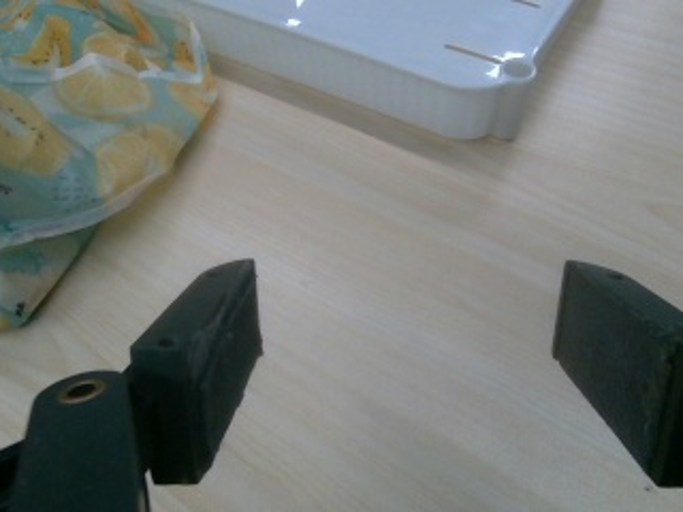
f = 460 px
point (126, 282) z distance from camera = 8.3 inches
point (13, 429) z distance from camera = 7.2 inches
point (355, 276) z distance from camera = 8.0 inches
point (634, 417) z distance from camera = 2.9 inches
